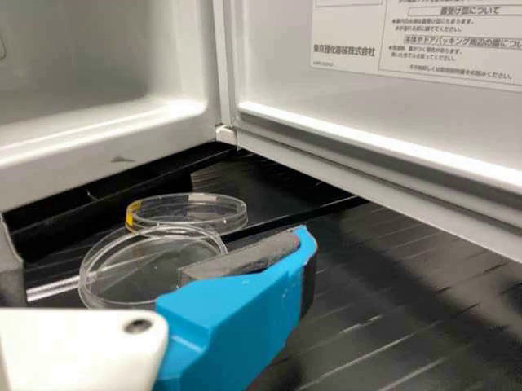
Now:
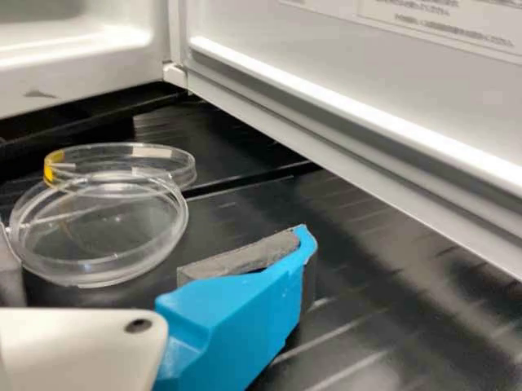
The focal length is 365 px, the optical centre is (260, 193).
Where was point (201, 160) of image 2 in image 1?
[254, 206]
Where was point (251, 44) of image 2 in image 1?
[290, 101]
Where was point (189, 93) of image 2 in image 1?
[238, 148]
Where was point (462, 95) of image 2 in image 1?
[476, 123]
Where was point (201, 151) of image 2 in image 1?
[253, 198]
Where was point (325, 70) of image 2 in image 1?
[355, 115]
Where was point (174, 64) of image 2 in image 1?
[225, 126]
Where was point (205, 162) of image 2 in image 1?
[257, 208]
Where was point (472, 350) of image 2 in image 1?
out of view
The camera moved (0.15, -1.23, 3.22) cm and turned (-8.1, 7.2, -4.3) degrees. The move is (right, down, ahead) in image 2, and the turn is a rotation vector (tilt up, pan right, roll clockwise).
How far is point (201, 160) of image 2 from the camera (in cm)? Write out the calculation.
Match in image 1: (254, 206)
Lens distortion: small
With the camera's turn undone = (254, 206) rotated by (8.1, -7.2, 4.3) degrees = (209, 152)
Shift in x = 209 - 201 = 8 px, too small to triangulate
Depth: about 31.1 cm
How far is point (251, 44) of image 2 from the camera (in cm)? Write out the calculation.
Match in image 1: (290, 101)
Lens distortion: small
With the camera's turn undone = (290, 101) rotated by (8.1, -7.2, 4.3) degrees = (253, 45)
Shift in x = 253 - 251 = 2 px, too small to triangulate
Depth: about 25.2 cm
